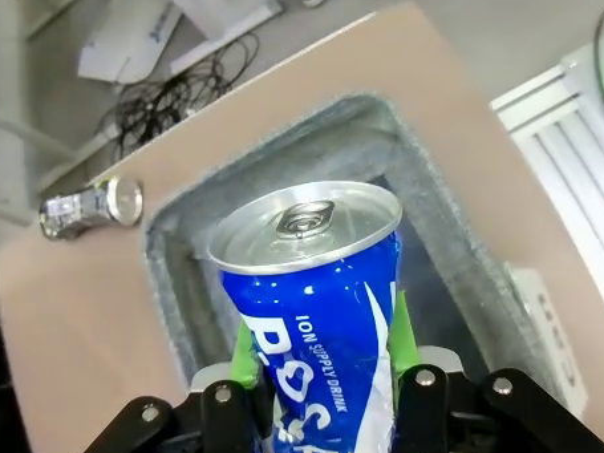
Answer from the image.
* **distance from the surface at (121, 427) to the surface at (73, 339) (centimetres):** 43.0
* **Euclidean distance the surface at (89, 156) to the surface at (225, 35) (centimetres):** 70.1
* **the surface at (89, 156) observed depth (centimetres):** 173.2
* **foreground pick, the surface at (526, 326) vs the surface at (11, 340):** surface at (526, 326)
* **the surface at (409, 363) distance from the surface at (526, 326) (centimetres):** 17.9
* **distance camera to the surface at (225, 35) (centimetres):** 157.0
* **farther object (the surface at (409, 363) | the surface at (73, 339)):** surface at (73, 339)
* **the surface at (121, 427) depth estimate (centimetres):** 9.9
